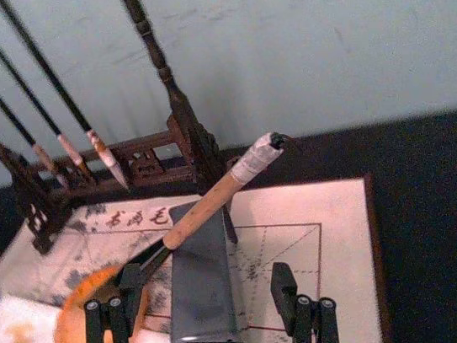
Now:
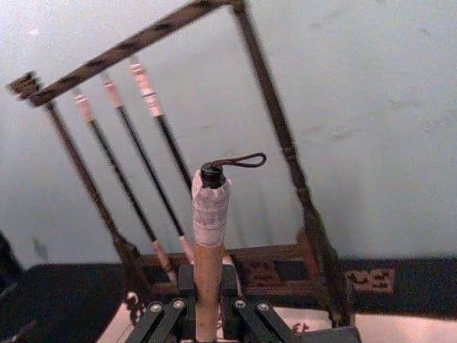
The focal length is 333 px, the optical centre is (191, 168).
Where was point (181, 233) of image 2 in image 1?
[57, 132]
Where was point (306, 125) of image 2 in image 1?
[181, 7]
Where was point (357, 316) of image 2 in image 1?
[235, 194]
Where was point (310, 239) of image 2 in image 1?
[178, 122]
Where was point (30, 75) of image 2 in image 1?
out of view
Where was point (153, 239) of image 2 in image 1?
[32, 143]
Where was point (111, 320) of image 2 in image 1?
[18, 233]
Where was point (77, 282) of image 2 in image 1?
out of view
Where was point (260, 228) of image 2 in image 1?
[155, 126]
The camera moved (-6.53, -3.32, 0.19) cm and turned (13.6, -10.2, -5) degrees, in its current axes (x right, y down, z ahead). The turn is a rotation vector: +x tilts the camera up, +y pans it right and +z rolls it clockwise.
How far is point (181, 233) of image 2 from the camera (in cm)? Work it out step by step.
In image 1: (57, 132)
Lens distortion: small
With the camera's turn undone = (57, 132) rotated by (-13.6, 10.2, 5) degrees = (122, 203)
Disparity in x = 122 - 181 = -59 px
Pixels from centre = 122 - 191 = -69 px
Depth = (focal length * move right - pixels from centre * move ahead) / disparity = (333 * (-6.53) - (-69) * 0.19) / (-59) = (-2174.49 - (-13.11)) / (-59) = -2161.38 / (-59) = 36.6 cm
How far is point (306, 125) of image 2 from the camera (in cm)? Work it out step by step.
In image 1: (181, 7)
Lens distortion: small
With the camera's turn undone = (181, 7) rotated by (-13.6, 10.2, 5) degrees = (249, 97)
Disparity in x = 249 - 306 = -57 px
Pixels from centre = 249 - 191 = 58 px
Depth = (focal length * move right - pixels from centre * move ahead) / disparity = (333 * (-6.53) - 58 * 0.19) / (-57) = (-2174.49 - 11.02) / (-57) = -2185.51 / (-57) = 38.3 cm
